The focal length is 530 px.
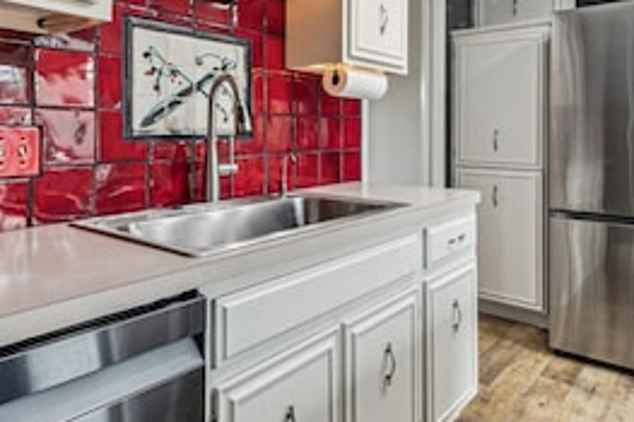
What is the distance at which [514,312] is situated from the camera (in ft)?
10.6

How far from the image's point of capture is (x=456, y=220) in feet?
6.63

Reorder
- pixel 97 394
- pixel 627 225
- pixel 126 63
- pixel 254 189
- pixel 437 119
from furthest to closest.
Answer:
pixel 437 119 → pixel 627 225 → pixel 254 189 → pixel 126 63 → pixel 97 394

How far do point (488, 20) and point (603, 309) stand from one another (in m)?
1.91

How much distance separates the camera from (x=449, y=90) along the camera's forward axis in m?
3.15

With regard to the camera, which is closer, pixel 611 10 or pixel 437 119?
pixel 611 10

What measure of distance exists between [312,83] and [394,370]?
1194 mm

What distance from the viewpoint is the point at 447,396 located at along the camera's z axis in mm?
2055

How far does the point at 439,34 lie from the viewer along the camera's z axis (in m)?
3.05

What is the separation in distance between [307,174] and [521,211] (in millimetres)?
1375

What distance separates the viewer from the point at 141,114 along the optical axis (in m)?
1.63

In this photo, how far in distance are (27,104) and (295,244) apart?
31.1 inches

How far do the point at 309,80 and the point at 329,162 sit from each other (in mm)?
393

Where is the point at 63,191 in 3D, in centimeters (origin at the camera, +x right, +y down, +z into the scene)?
(-69, -8, 150)

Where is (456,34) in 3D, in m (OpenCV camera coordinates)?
(0.85, -1.09, 3.01)

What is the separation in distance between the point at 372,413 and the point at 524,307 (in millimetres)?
1757

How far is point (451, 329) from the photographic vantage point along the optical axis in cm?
205

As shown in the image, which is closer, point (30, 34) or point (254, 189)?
point (30, 34)

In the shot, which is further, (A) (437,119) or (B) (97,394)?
(A) (437,119)

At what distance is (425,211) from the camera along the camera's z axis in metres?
1.79

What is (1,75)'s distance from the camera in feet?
4.33

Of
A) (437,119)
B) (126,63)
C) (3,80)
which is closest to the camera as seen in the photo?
(3,80)

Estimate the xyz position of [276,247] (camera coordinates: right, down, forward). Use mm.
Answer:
(-86, 61, 1223)
